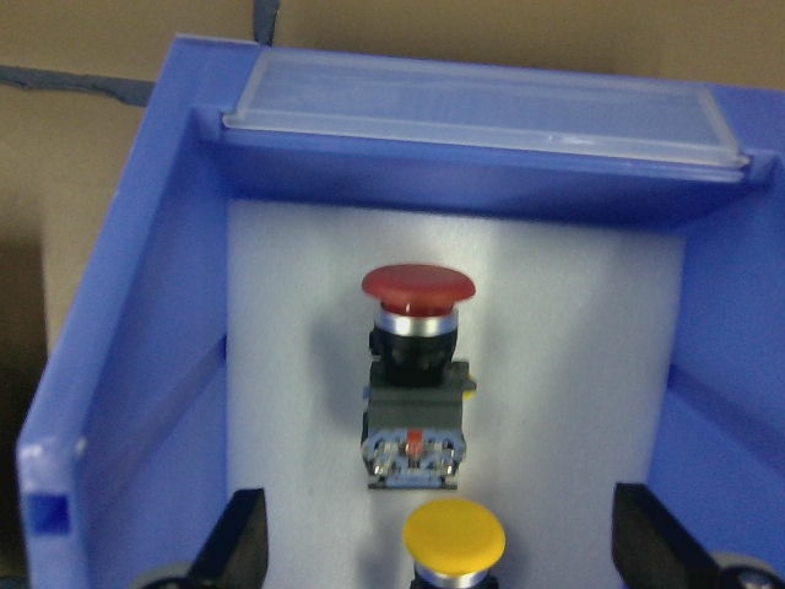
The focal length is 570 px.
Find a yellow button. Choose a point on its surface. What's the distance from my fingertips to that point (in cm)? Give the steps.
Where the fingertips would meet: at (436, 500), depth ≈ 16.0 cm
Yellow button: at (454, 536), depth ≈ 21.6 cm
Ahead = object depth - fingertip depth = 21.6 - 16.0 = 5.6 cm
Right of the fingertips ≈ 1.1 cm
Down from the fingertips ≈ 3.4 cm
Straight-line distance = sqrt(ahead^2 + right^2 + down^2) = sqrt(5.6^2 + 1.1^2 + 3.4^2) = 6.6 cm
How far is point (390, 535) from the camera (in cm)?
24.4
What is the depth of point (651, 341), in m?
0.225
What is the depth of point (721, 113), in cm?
18.0
